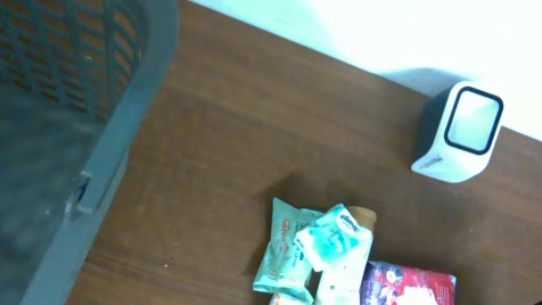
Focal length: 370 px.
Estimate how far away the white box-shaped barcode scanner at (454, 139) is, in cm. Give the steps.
True size ≈ 14.1 cm
Edge pixels: (443, 180), (471, 84)
Size in the image = √((471 − 443)² + (180 − 84)²) = 100 px
Distance from the camera = focal length × true size / size in the image = 370 × 14.1 / 100 = 52.2 cm
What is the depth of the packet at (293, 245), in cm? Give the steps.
True size ≈ 11.7 cm
Edge pixels: (282, 294), (302, 208)
Size in the image = √((302 − 282)² + (294 − 208)²) = 88 px
Distance from the camera = focal length × true size / size in the image = 370 × 11.7 / 88 = 49.2 cm
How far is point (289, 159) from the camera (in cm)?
53.6
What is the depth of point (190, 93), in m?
0.530
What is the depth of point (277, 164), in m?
0.531
